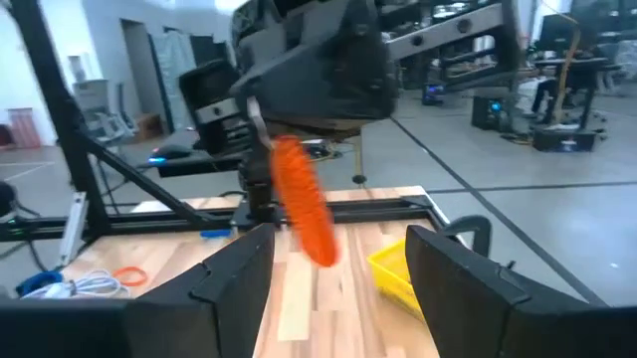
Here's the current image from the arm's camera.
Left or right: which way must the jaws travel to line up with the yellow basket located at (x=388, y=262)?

right

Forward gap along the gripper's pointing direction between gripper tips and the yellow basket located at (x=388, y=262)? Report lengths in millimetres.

325

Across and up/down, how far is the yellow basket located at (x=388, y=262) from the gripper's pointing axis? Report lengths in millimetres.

101 to the right / 236 down

